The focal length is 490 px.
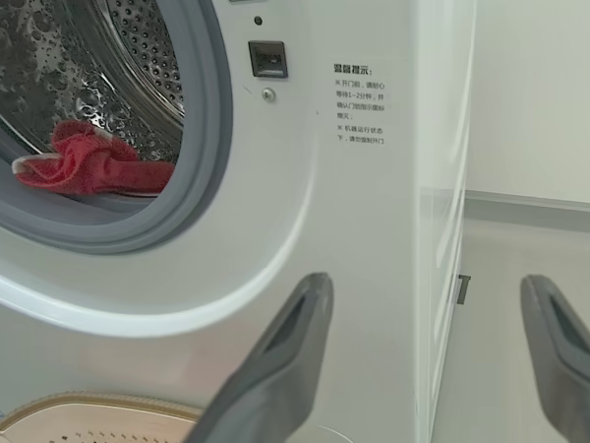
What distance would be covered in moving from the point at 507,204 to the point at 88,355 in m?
0.793

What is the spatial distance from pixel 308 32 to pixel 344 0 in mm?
26

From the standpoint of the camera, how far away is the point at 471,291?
0.730m

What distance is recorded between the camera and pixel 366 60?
0.795 feet

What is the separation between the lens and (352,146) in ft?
0.882

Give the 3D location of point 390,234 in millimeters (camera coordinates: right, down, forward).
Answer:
(58, 8, 291)

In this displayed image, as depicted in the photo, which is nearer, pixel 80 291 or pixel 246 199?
pixel 246 199

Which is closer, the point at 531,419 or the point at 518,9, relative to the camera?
the point at 531,419

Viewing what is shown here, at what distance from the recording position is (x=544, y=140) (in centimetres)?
76.3

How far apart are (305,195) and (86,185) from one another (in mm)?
230

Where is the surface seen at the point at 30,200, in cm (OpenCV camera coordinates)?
(-21.0, -1.6, 44.6)

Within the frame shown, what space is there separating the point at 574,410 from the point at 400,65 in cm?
20.2

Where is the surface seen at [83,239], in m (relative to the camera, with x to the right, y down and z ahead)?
(-0.160, 0.015, 0.416)

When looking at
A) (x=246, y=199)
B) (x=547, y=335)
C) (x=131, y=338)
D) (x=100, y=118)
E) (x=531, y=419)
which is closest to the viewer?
(x=547, y=335)

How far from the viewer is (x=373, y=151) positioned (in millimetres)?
266

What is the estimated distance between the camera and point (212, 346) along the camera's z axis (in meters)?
0.402

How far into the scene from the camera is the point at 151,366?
0.446 meters

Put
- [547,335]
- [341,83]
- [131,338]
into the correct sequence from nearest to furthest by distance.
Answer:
[547,335], [341,83], [131,338]

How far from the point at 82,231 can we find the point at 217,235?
0.116m

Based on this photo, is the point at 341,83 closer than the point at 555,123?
Yes

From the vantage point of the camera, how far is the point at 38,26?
2.001 ft

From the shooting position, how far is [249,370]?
0.255ft

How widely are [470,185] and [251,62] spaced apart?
67.8 cm
